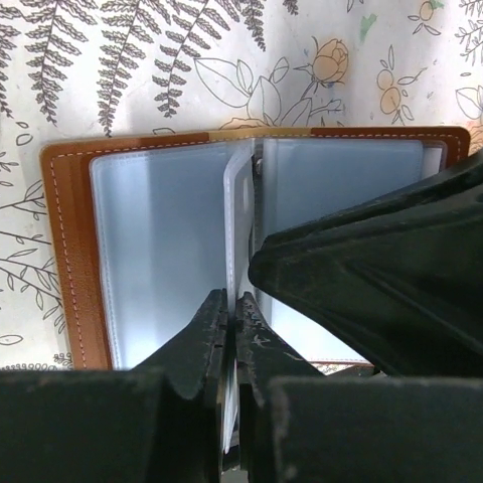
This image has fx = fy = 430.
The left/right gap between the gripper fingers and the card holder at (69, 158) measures 5.1 centimetres left.
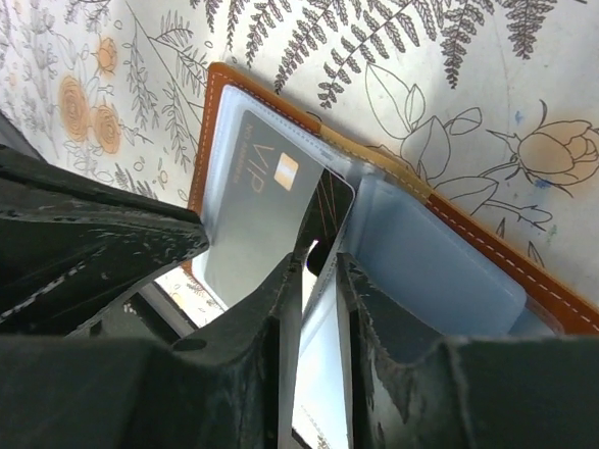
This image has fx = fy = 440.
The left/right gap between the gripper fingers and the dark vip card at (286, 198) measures 1.1 centimetres left.
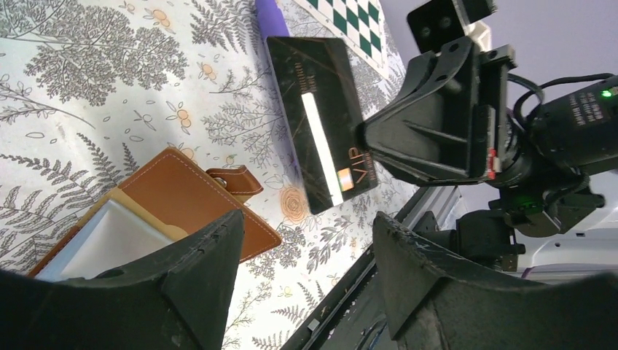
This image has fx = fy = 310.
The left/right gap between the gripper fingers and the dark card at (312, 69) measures 0.3 centimetres right.
